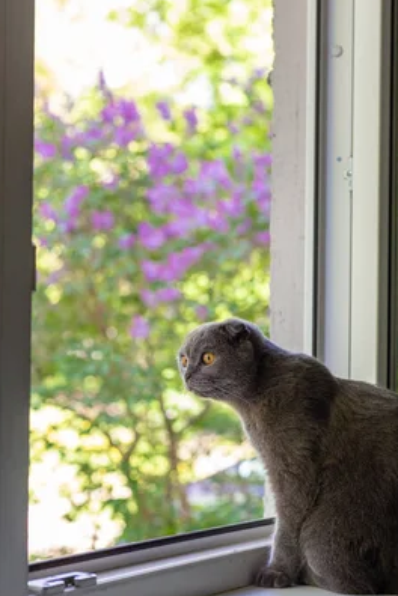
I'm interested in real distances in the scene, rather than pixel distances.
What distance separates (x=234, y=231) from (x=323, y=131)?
0.94 m

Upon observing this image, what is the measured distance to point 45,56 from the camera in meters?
2.25

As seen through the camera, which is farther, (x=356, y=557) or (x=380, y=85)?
(x=380, y=85)

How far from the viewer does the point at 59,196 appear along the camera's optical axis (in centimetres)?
228

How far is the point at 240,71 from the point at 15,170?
5.48ft

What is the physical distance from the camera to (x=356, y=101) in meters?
1.44

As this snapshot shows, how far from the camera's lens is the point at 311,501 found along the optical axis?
114 cm

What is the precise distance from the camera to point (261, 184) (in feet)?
7.88

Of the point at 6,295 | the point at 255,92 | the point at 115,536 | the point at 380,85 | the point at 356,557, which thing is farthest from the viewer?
the point at 255,92

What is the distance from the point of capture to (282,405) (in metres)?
1.17

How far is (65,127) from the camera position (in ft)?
7.49

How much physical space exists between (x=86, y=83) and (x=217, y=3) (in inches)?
19.0

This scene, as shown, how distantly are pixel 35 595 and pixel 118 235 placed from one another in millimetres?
1446

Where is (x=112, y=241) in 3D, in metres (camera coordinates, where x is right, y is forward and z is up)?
(-0.23, 2.31, 0.15)

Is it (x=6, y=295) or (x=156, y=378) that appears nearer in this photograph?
(x=6, y=295)

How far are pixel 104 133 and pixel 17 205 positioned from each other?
1.42 metres

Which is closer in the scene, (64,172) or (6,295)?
(6,295)

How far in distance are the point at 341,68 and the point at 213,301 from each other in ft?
3.31

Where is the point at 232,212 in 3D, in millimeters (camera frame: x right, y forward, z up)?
(93, 2405, 232)

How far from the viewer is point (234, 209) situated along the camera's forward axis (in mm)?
2406

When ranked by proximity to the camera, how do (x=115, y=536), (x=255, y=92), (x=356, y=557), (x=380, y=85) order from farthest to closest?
(x=255, y=92), (x=115, y=536), (x=380, y=85), (x=356, y=557)

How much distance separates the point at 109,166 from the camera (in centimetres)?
231

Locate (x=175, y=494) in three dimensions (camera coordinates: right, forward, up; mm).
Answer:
(-61, 2223, -506)
